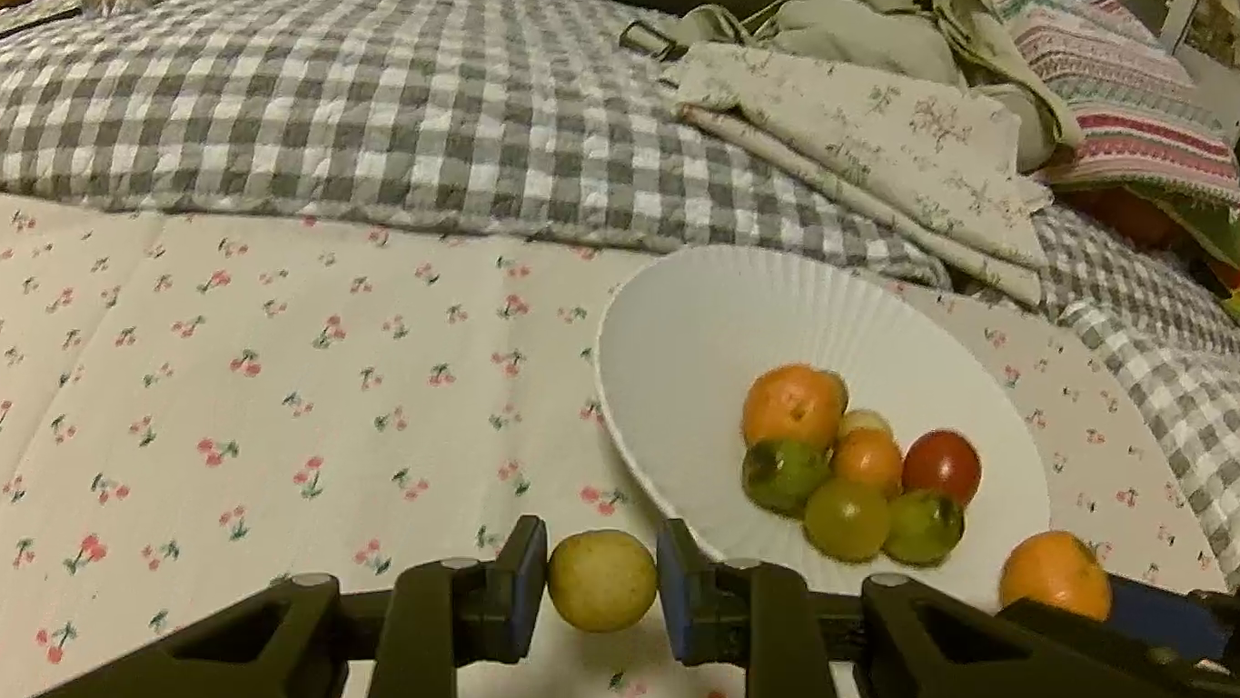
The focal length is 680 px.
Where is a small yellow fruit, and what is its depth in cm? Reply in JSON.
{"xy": [603, 573], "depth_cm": 14.0}
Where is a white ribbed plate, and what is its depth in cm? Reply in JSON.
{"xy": [699, 323], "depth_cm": 30.7}
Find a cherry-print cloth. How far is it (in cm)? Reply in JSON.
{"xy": [139, 416], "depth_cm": 22.8}
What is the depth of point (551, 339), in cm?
31.4
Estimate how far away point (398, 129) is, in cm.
34.9
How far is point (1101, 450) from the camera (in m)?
0.327
